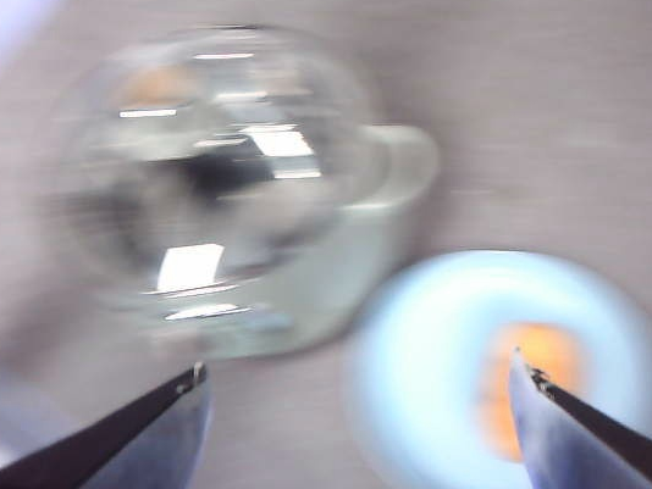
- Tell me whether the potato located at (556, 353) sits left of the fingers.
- No
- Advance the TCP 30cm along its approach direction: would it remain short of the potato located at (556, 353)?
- No
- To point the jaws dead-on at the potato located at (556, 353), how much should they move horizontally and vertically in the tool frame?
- 12.3cm to the right, 10.1cm down
